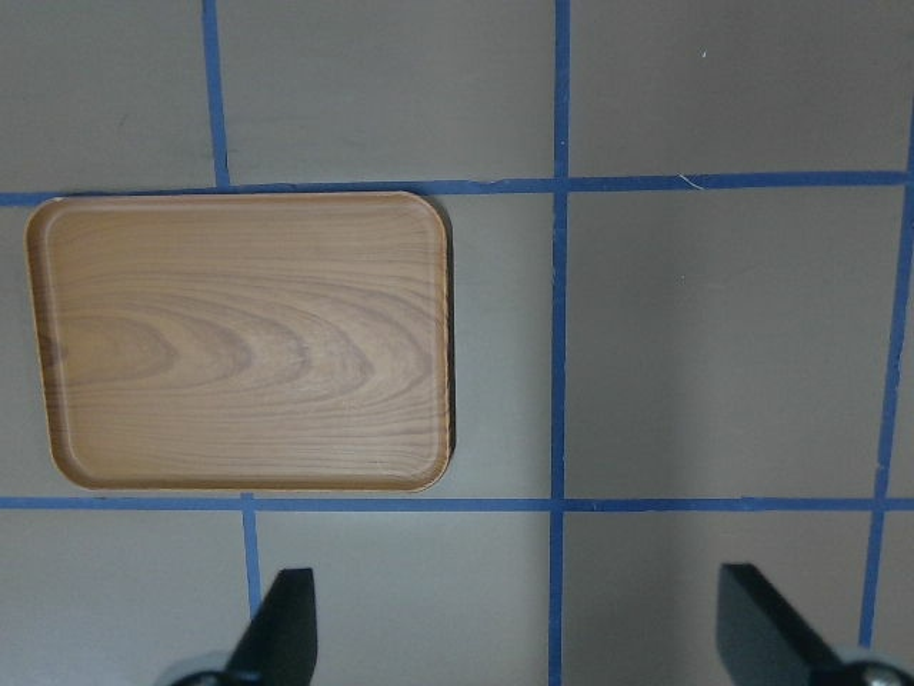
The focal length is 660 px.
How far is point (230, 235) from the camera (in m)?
0.487
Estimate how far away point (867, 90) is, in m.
0.450
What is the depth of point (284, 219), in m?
0.483
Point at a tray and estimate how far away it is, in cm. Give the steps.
Location: (236, 342)
Endpoints: (39, 346), (450, 340)
Apparent size = √((450 - 39)² + (346 - 340)²) = 411 px
Actual size ≈ 31.5 cm
Depth = focal length · actual size / apparent size = 660 · 31.5 / 411 = 50.6 cm
